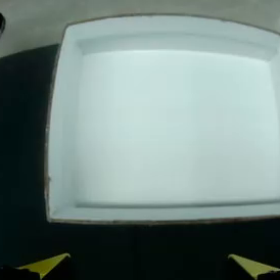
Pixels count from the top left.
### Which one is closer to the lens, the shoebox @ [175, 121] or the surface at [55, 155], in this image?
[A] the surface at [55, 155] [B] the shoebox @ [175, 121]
[A]

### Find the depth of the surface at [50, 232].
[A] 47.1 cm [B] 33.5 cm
[B]

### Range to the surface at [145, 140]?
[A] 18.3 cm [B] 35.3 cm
[B]

